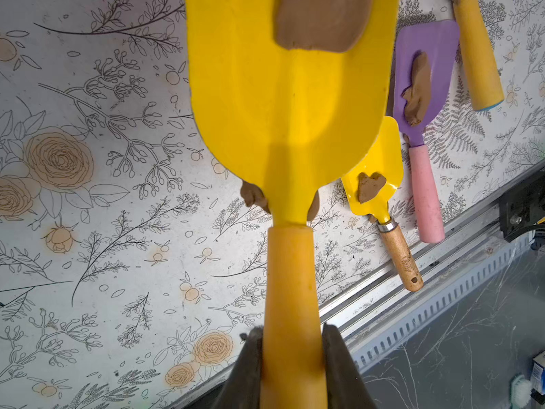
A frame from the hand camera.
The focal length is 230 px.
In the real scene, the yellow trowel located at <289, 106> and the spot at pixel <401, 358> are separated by 38.8 centimetres, point to point.
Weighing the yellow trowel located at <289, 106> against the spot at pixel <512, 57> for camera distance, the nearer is the yellow trowel located at <289, 106>.
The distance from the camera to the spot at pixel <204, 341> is 24.2 centimetres.
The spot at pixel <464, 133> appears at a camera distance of 25.6 centimetres.
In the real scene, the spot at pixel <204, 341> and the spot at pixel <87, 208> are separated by 15.7 centimetres, point to point.
